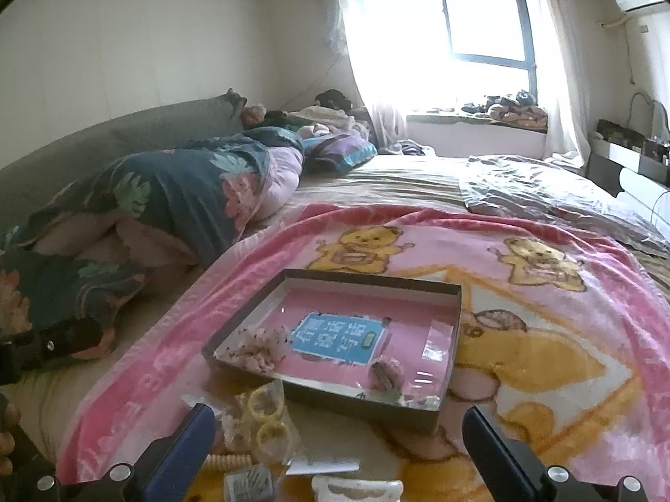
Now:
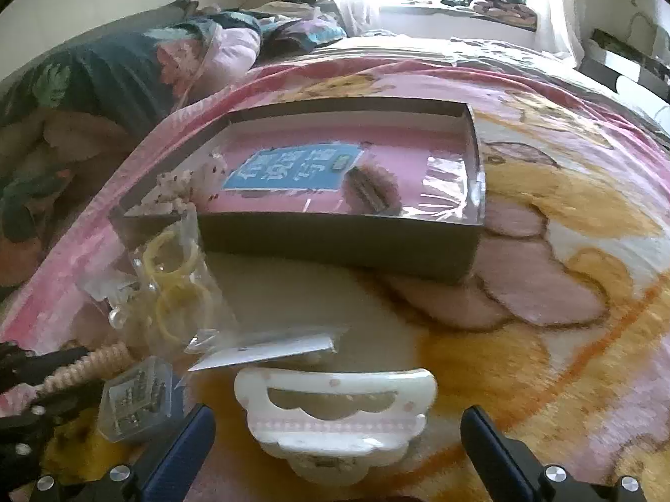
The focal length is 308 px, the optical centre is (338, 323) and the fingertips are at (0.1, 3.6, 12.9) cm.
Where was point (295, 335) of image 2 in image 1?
[338, 460]
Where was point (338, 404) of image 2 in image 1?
[359, 493]
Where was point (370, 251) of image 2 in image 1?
[381, 417]
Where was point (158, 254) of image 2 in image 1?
[257, 403]
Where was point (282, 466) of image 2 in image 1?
out of view
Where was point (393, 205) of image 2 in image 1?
[397, 385]
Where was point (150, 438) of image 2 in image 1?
out of view
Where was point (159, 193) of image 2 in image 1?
[242, 343]
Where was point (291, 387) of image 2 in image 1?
[339, 485]
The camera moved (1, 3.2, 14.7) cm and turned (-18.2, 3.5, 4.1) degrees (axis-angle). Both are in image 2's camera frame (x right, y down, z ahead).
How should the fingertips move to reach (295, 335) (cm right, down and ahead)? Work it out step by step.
In image 1: (338, 460)
Lens distortion: too large to triangulate
Estimated depth ≈ 14.4 cm
Right of the camera = (x - centre x) * depth / focal length = (295 - 338) * 14.4 / 308 = -2.0 cm
Down from the camera = (y - centre y) * depth / focal length = (335 - 323) * 14.4 / 308 = 0.6 cm
Offset = (right, down, depth) - fingertips = (-2.0, 0.6, 14.4) - (0.1, 3.6, 12.9) = (-2.1, -3.0, 1.5) cm
Between the fingers? no
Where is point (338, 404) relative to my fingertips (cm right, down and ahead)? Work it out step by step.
In image 1: (359, 493)
Lens distortion: too large to triangulate
Estimated depth ≈ 10.8 cm
Right of the camera = (x - centre x) * depth / focal length = (338 - 338) * 10.8 / 308 = 0.0 cm
Down from the camera = (y - centre y) * depth / focal length = (404 - 323) * 10.8 / 308 = 2.8 cm
Offset = (right, down, depth) - fingertips = (0.0, 2.8, 10.8) - (0.1, 3.6, 12.9) = (-0.1, -0.8, -2.1) cm
Between the fingers? maybe
